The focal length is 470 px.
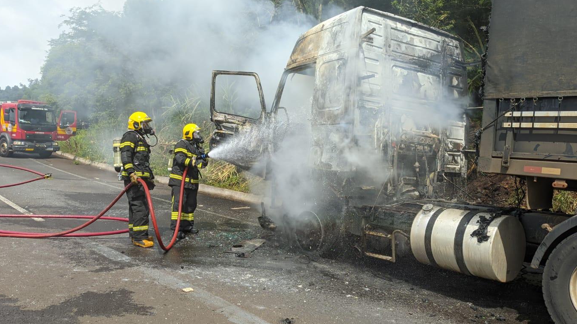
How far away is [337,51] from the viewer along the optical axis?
16.9 ft

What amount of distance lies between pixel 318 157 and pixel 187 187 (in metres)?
2.32

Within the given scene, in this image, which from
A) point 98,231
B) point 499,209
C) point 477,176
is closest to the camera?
point 499,209

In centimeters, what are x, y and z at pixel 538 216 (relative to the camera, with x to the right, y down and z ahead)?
(203, 44, 383)

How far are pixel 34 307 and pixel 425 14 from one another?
854 cm

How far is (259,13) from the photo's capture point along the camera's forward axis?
12261mm

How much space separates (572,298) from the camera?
3289mm

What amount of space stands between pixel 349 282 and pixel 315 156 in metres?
1.47

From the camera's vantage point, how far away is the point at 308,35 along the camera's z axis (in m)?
5.86

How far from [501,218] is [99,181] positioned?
11433 mm

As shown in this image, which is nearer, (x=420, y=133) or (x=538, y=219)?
(x=538, y=219)

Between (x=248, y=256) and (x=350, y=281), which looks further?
(x=248, y=256)

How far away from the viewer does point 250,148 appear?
6.44 meters

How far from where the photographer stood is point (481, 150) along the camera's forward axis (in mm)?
3800

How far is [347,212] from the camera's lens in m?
5.19

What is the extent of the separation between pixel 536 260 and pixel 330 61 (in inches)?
113

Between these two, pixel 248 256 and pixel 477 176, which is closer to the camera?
pixel 248 256

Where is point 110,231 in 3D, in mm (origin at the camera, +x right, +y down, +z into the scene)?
(-2579, 1000, 6848)

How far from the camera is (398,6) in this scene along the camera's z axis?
32.0ft

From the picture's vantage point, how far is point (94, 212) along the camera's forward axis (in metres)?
8.31

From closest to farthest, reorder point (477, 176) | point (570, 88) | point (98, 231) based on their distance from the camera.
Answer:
point (570, 88), point (98, 231), point (477, 176)

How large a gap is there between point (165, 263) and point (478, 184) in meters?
5.28

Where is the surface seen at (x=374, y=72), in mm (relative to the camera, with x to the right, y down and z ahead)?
(907, -943, 4999)
